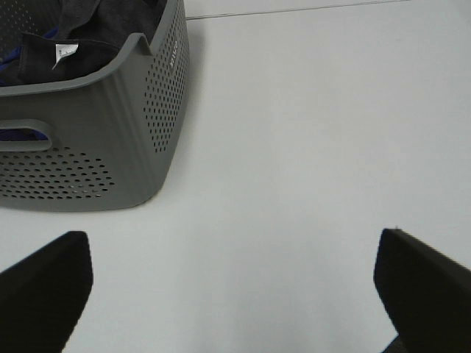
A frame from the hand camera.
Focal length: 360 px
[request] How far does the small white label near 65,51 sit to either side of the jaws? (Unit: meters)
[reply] Left: 0.19 m
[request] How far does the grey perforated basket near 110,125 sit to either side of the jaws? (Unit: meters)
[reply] Left: 0.10 m
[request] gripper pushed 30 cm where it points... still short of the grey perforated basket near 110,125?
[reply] No
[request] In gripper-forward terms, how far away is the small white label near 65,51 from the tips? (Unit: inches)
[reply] 14 in
